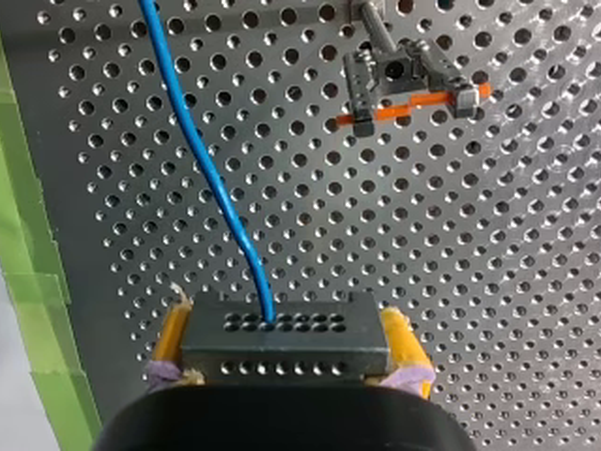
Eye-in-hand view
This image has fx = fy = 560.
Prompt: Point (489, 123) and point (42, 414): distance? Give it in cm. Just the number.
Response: 40.4

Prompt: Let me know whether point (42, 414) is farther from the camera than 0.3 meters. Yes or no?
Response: Yes.

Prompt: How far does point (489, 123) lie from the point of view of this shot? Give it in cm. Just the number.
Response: 32.5

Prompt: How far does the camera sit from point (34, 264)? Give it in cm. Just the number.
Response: 38.0

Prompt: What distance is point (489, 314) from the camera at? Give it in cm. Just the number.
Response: 39.4

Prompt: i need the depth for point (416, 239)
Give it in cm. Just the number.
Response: 36.3

